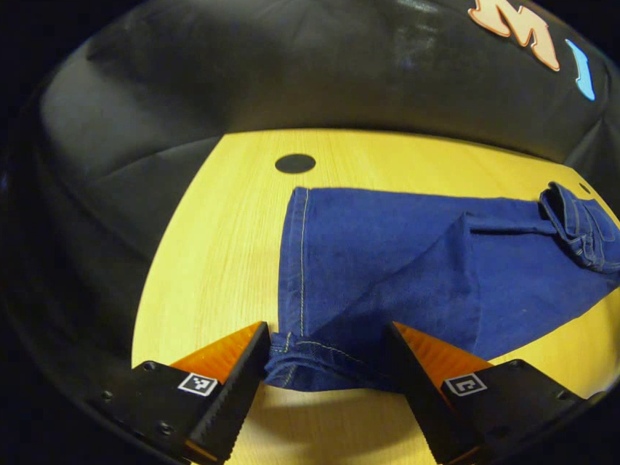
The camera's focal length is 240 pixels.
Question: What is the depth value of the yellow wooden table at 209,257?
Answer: 19.2 centimetres

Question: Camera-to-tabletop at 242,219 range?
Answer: 22.7 centimetres

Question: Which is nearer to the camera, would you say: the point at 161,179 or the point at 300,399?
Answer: the point at 300,399

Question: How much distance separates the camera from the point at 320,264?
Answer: 17.9 centimetres

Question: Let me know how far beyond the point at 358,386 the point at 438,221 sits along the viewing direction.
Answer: 9.3 centimetres

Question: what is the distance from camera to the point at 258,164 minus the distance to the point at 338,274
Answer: 13.6 centimetres

